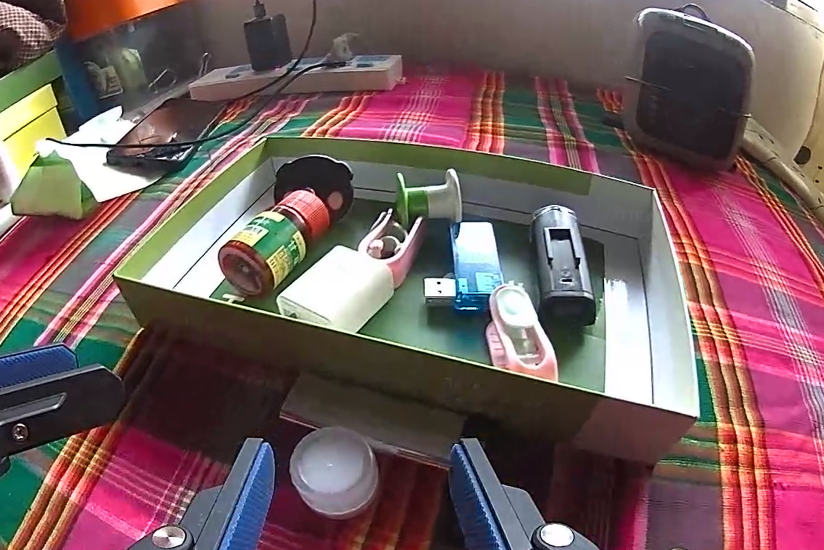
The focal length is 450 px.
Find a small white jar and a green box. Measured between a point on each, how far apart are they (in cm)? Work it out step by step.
Small white jar: pixel (335, 470), depth: about 13.5 cm
Green box: pixel (615, 424), depth: about 12.6 cm
Difference across the image: about 9.1 cm
Depth difference = 13.5 - 12.6 = 0.9 cm
Straight-line distance = sqrt(difference across the image^2 + depth difference^2) = sqrt(9.1^2 + 0.9^2) = 9.1 cm
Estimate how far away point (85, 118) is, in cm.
52.3
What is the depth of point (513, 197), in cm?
23.1
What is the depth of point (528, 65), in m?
0.457
